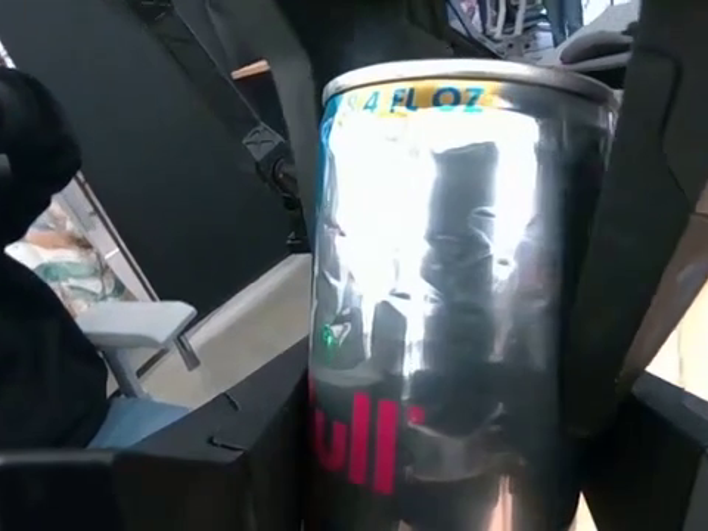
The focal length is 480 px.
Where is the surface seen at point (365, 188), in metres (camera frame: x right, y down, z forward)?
(0.002, -0.011, 0.071)

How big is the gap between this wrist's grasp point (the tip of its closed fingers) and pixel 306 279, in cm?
239.4

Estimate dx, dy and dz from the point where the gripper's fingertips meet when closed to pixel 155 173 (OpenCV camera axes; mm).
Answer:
(-882, -423, 2054)

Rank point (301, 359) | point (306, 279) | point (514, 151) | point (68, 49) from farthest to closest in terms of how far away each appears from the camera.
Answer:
point (306, 279)
point (68, 49)
point (301, 359)
point (514, 151)

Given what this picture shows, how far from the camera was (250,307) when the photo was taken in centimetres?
241.3

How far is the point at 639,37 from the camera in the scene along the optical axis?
0.159 feet

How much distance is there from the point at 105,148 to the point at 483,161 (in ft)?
7.370

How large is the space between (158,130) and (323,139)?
2306 millimetres

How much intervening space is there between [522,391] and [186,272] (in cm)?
237.7

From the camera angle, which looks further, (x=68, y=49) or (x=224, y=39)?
(x=224, y=39)

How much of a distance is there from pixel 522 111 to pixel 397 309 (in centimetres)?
3.3

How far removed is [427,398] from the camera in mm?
66

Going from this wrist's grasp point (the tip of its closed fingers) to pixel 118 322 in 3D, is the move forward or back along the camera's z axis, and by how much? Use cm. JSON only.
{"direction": "forward", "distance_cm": 78.1}

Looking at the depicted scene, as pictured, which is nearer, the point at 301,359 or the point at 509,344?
the point at 509,344

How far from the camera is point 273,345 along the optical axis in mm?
2056

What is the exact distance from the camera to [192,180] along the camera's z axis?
227.8cm

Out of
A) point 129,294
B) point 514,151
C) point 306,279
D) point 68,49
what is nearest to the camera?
point 514,151

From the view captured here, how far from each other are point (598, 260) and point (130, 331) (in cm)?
89.4

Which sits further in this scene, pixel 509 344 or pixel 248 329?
pixel 248 329

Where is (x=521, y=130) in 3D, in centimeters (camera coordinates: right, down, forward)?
(2.3, -1.9, 6.4)

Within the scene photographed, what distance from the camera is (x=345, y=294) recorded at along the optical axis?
0.073 meters

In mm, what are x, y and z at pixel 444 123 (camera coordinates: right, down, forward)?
(13, -20, 65)

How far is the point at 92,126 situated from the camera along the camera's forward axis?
6.450ft

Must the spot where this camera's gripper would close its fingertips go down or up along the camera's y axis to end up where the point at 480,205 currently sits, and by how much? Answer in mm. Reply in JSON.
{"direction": "up", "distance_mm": 27}

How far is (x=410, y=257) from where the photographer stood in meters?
0.067

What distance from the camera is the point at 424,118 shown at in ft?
0.215

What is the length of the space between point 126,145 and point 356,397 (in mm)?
2266
